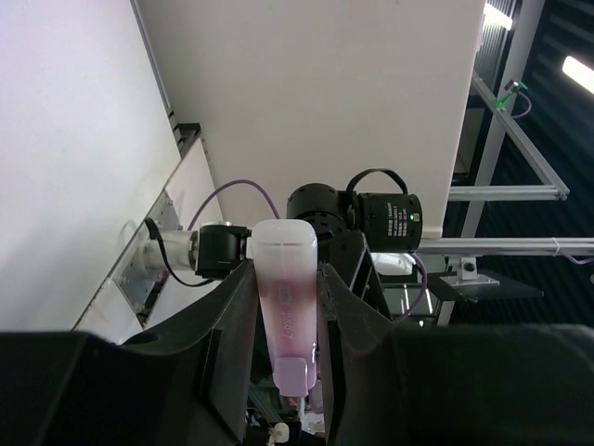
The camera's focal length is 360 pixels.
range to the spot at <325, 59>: 679 mm
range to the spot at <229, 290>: 107 mm
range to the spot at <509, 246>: 889 mm
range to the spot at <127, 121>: 546 mm
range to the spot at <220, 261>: 544 mm
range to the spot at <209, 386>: 73 mm
